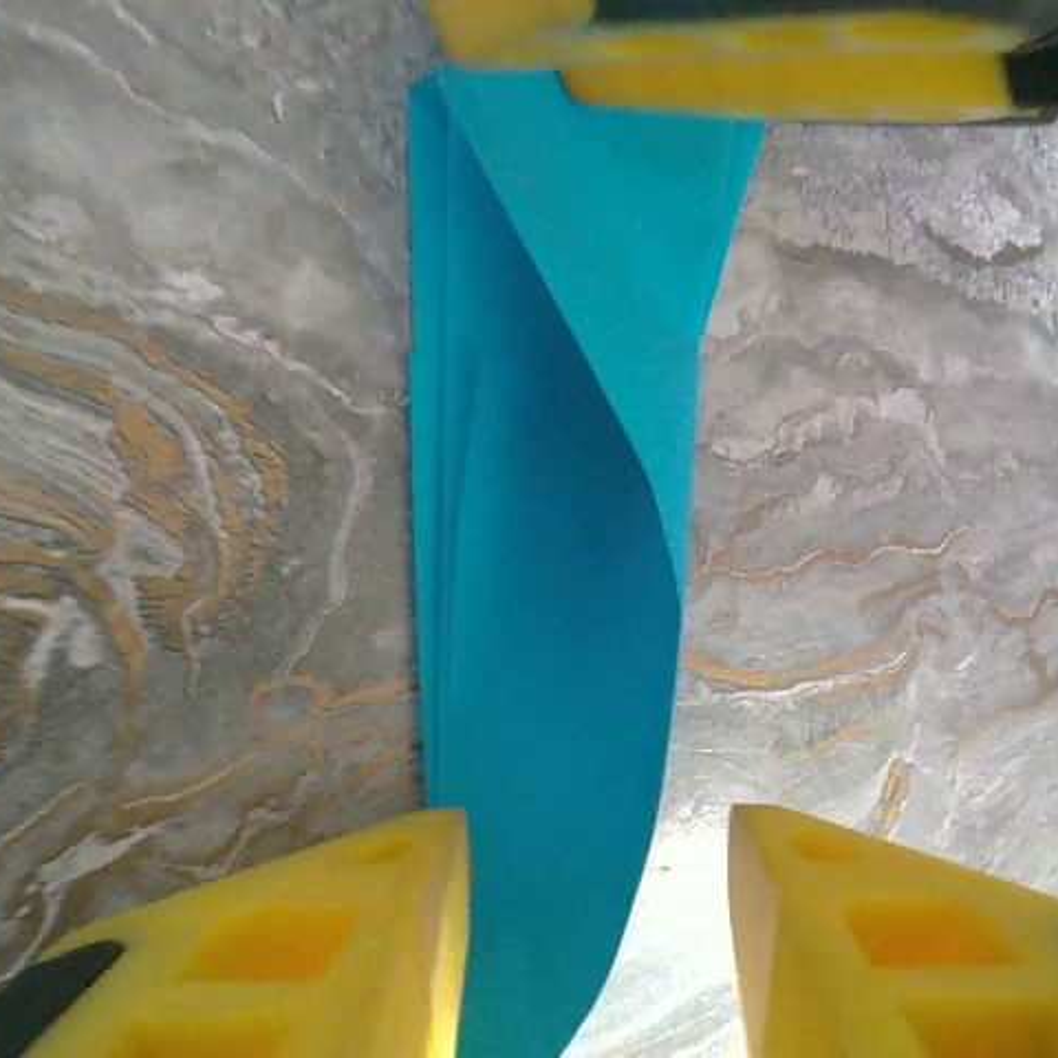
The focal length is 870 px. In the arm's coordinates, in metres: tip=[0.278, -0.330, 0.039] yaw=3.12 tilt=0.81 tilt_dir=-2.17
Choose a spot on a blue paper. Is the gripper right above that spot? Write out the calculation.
Blue paper: pixel (549, 552)
Going straight down, the gripper lands at: (513, 832)
Gap right in the image ~ 0.004 m
Gap up in the image ~ 0.036 m
Image right, in the arm's axes = (cos(yaw), sin(yaw)) = (cos(3.12), sin(3.12)) = (-1.000, 0.022)
Image up, in the arm's axes = (-sin(yaw), cos(yaw)) = (-0.022, -1.000)
Move = gap right * image right + gap up * image up = 0.004 * (-1.000, 0.022) + 0.036 * (-0.022, -1.000) = (-0.005, -0.036) m
New position = tip + move = (0.278, -0.330) + (-0.005, -0.036) = (0.273, -0.366) m
Distance to move = sqrt((-0.005)**2 + (-0.036)**2) = 0.036 m
Lined up (within 0.02 m)? 0.036 >= 0.02, so no
